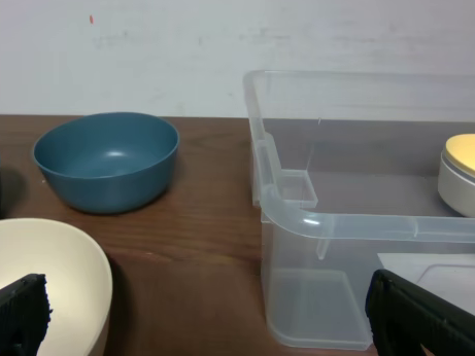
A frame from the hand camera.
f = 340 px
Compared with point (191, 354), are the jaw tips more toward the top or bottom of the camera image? top
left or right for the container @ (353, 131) right
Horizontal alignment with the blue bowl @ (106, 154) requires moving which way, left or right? left
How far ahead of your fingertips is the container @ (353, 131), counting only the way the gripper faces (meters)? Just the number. 0.318
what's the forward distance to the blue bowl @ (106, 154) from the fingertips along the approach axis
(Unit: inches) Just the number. 14.2
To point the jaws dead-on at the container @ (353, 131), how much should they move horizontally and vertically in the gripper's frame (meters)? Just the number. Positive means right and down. 0.187, 0.063
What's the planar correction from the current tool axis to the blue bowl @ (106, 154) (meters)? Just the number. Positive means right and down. -0.133, 0.113
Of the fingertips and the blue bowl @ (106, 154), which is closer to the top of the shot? the blue bowl @ (106, 154)
